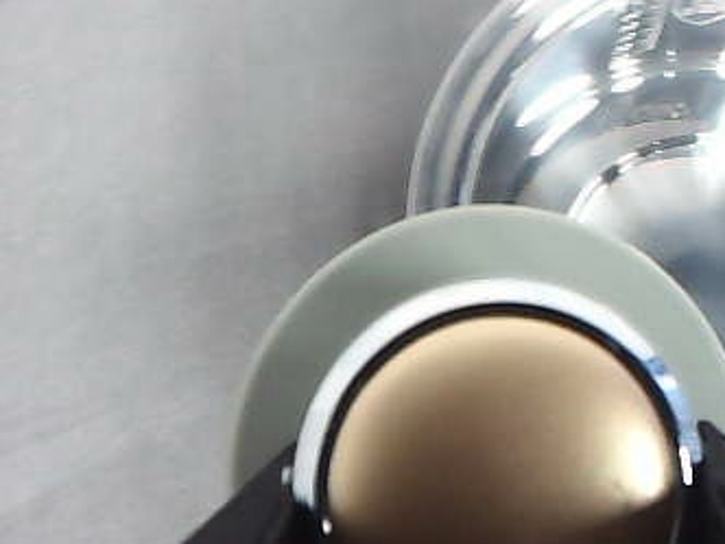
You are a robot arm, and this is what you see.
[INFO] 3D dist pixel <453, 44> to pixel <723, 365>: 15.3 inches
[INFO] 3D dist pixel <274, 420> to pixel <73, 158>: 16.1 inches
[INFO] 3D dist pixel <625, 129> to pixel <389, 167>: 5.3 inches
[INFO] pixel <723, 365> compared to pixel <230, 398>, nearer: pixel <723, 365>
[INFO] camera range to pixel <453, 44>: 19.5 inches
